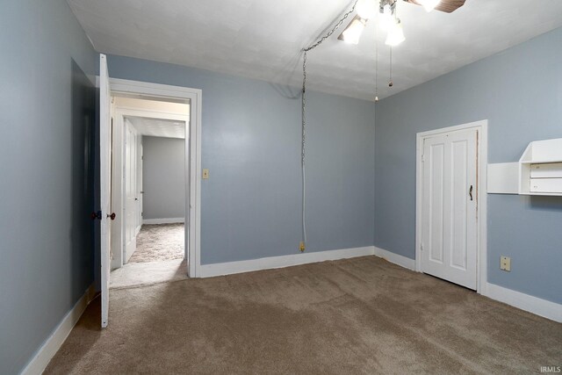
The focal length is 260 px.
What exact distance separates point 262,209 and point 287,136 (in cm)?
107

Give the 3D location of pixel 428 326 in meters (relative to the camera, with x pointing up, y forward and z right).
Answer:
(-1.13, 2.12, 1.21)

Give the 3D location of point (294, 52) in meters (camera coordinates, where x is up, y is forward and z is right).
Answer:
(1.39, 2.65, 0.14)

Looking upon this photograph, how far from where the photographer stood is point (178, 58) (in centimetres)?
281

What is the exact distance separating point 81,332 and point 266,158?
250cm

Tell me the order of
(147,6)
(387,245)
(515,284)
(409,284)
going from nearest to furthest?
(147,6)
(515,284)
(409,284)
(387,245)

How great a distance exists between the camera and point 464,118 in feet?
9.49

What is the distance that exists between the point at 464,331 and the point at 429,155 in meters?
2.05

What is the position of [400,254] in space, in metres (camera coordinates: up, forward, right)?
(-0.95, 3.69, 1.71)

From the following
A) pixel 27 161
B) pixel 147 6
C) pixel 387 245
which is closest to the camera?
pixel 27 161

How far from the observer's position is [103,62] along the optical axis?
1.99 meters

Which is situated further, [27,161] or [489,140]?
[489,140]

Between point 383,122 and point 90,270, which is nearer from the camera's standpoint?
point 90,270

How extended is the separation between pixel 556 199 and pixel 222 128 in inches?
132

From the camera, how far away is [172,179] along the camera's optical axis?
757 centimetres

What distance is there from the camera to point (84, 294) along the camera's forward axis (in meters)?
2.37

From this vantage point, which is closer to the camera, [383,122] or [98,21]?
[98,21]

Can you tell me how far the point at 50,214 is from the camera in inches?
67.2

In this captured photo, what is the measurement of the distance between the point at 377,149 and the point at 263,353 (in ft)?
11.1

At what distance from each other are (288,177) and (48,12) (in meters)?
2.70

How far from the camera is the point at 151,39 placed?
243 cm

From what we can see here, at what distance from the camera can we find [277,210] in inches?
140

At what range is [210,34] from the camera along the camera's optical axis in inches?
92.6
